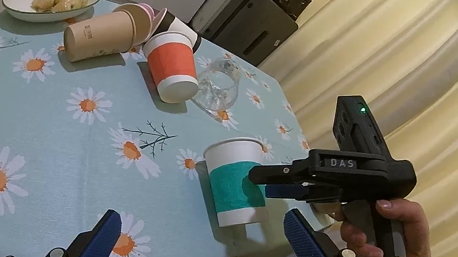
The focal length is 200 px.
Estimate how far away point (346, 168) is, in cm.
13.7
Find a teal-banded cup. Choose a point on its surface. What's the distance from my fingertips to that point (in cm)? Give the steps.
Where the fingertips would meet: at (203, 208), depth ≈ 13.1 cm
Teal-banded cup: at (238, 200), depth ≈ 20.3 cm
Forward = object depth - fingertip depth = 20.3 - 13.1 = 7.2 cm
Right of the fingertips ≈ 3.6 cm
Down from the fingertips ≈ 1.1 cm
Straight-line distance = √(forward² + right² + down²) = √(7.2² + 3.6² + 1.1²) = 8.1 cm
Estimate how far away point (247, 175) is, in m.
0.211
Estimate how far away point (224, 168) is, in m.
0.216
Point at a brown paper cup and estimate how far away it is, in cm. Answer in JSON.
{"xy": [104, 34], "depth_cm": 20.4}
